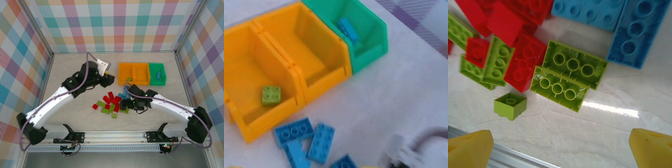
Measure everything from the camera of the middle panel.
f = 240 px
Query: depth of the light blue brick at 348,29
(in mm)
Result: 553 mm
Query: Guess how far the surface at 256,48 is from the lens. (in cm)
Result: 43.2 cm
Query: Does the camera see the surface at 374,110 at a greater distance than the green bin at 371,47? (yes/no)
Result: No
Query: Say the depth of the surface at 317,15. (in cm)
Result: 48.2 cm
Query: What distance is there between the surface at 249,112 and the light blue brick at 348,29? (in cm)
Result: 28.8 cm
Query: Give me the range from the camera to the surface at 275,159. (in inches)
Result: 14.9 in
